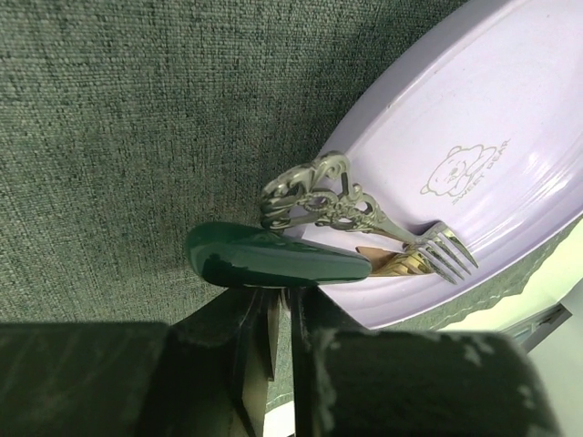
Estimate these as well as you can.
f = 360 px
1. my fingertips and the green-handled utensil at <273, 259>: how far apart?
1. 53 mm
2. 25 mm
1.
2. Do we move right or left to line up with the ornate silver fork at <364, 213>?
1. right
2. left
1.
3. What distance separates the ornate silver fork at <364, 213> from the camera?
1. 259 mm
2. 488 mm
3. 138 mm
3.
